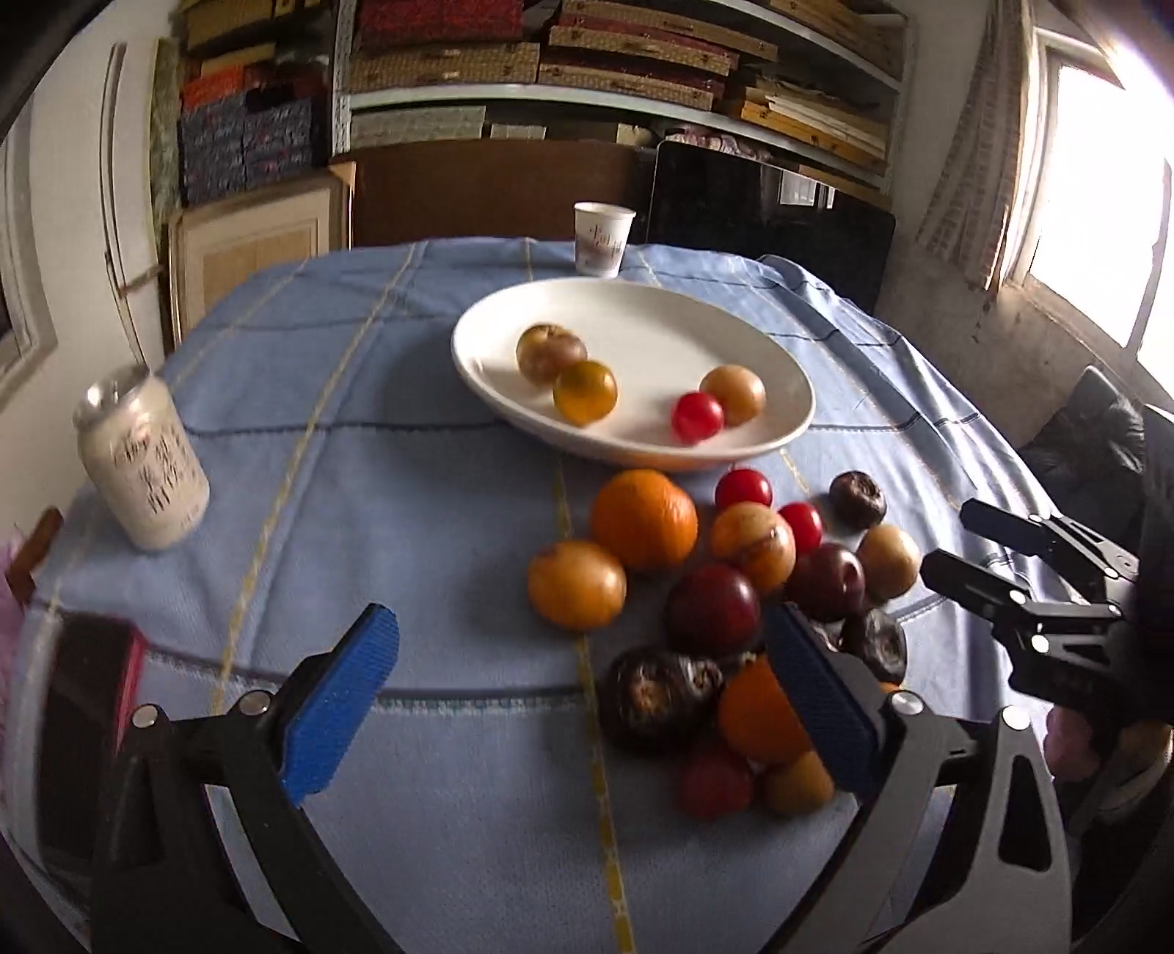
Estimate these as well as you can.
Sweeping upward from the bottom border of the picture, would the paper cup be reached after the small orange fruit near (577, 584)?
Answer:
yes
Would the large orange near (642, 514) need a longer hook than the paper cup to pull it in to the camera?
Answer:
no
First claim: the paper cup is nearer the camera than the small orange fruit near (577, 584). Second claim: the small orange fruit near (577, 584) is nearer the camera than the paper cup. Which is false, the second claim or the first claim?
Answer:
the first claim
